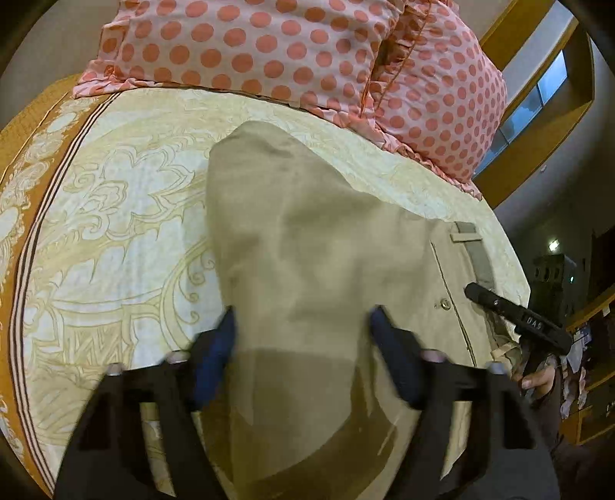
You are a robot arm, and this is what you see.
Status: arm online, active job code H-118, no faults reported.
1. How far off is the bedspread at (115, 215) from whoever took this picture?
11.7 centimeters
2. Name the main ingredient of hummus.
Chickpeas
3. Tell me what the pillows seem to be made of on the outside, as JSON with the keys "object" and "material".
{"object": "pillows", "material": "fabric"}
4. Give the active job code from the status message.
H-118
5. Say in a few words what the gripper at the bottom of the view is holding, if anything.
Nothing clearly held
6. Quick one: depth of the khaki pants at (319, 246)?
14.6 centimeters
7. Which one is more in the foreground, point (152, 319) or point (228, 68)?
point (152, 319)
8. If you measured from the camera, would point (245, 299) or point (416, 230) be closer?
point (245, 299)
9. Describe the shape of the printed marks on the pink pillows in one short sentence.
The printed marks are round dots.
